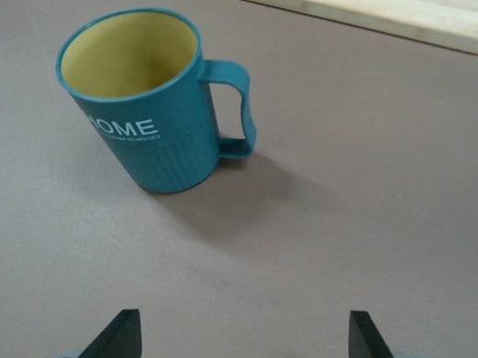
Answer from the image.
[request] Which side should the cup be moved toward, right or left in this photo, to come in line with the gripper?
[reply] right
[request] If we want the gripper closer to the bamboo cutting board seen at x=445, y=11, do we nudge it right or left?
[reply] right
[request] Image question: is the bamboo cutting board seen at x=445, y=11 up or down from the cup?
[reply] up
